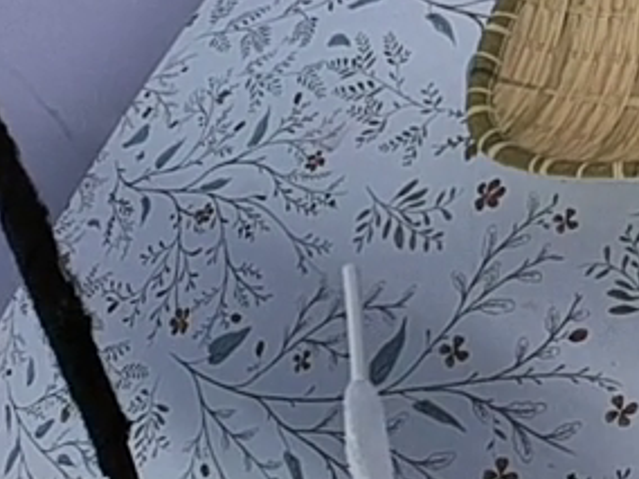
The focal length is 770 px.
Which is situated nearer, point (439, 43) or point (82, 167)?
point (439, 43)

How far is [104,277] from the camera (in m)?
0.539

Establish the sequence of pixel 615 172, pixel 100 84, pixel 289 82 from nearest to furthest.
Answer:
pixel 615 172 < pixel 289 82 < pixel 100 84

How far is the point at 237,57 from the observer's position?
0.574 meters

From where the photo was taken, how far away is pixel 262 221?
0.455 meters

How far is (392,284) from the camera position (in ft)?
1.214

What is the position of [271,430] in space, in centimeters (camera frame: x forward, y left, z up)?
(37.3, 2.5, -9.4)

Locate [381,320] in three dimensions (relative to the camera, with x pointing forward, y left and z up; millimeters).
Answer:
(363, -29, -39)

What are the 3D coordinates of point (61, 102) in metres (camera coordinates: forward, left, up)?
(0.688, 0.243, 0.127)

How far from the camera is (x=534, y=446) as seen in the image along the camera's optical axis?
0.284 m

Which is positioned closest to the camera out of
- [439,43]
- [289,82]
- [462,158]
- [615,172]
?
[615,172]

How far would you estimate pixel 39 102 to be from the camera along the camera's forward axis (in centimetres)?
67.3

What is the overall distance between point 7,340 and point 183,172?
0.212 m

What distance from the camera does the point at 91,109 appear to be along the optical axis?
0.707 m

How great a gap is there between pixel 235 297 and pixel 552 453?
0.712 ft

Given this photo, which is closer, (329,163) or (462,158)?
(462,158)

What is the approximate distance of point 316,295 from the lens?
0.399 metres

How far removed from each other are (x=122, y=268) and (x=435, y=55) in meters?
0.260

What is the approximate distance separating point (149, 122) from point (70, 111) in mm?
132

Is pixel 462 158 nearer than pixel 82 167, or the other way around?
pixel 462 158

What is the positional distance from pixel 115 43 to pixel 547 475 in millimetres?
584

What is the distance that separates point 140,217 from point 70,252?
0.278 feet

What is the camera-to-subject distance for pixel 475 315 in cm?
33.1
